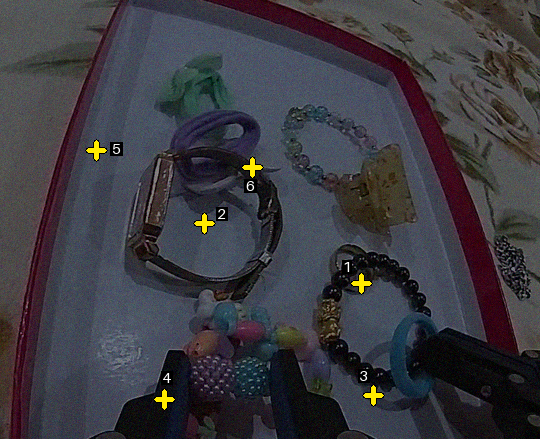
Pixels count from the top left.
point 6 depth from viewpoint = 0.18 m
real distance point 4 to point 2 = 0.09 m
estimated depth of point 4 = 0.09 m
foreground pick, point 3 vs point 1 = point 3
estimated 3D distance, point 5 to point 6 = 0.07 m
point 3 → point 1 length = 0.05 m
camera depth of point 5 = 0.17 m
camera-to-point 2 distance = 0.18 m
